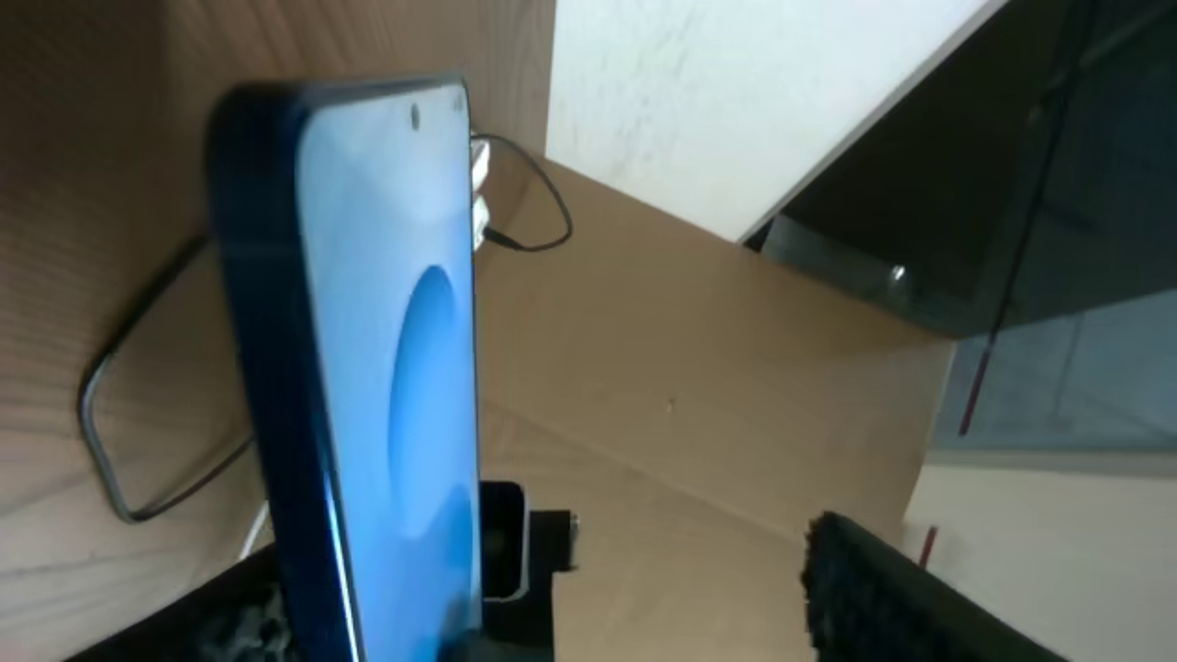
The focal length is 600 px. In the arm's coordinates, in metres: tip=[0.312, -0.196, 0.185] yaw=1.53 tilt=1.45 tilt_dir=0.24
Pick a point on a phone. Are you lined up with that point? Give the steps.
Phone: at (385, 368)
Where the gripper would land, going straight down: (412, 469)
Offset right in the picture ≈ 0.019 m (as if seen from straight overhead; perspective puts the point's pixel left of the landing spot)
Offset up in the picture ≈ 0.018 m
Picture right, in the arm's axes = (cos(yaw), sin(yaw)) = (cos(1.53), sin(1.53)) = (0.041, 0.999)
Picture up, in the arm's axes = (-sin(yaw), cos(yaw)) = (-0.999, 0.041)
Move = offset right * picture right + offset up * picture up = 0.019 * (0.041, 0.999) + 0.018 * (-0.999, 0.041) = (-0.017, 0.020) m
Target = tip + move = (0.312, -0.196) + (-0.017, 0.020) = (0.295, -0.176) m
Distance to move = sqrt((-0.017)^2 + 0.020^2) = 0.026 m
Lined up (within 0.02 m)? 0.026 >= 0.02, so no
